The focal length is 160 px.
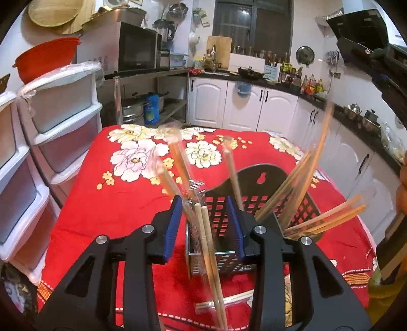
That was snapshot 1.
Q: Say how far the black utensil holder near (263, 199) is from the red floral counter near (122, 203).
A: Somewhere around 26.5 centimeters.
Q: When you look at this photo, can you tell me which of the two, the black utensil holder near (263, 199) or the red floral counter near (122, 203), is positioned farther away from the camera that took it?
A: I'd go with the red floral counter.
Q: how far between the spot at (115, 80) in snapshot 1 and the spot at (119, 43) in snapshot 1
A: Approximately 18.2 centimeters.
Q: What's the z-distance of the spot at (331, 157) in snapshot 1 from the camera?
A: The depth is 85.2 centimeters.
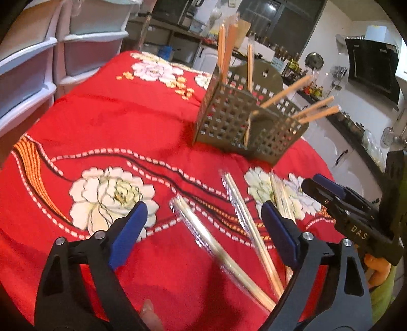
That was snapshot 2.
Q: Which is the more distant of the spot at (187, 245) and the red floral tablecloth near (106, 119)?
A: My answer is the red floral tablecloth near (106, 119).
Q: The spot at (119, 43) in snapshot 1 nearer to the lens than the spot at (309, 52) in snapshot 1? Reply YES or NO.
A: YES
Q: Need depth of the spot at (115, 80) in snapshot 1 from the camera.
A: Depth: 50.6 centimeters.
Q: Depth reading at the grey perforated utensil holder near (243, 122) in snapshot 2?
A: The grey perforated utensil holder near (243, 122) in snapshot 2 sits about 22.7 centimeters away.
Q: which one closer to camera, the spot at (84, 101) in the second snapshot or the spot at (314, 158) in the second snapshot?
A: The spot at (84, 101) in the second snapshot is closer.
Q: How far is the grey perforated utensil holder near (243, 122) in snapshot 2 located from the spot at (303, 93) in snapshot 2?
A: Approximately 168.4 centimeters.
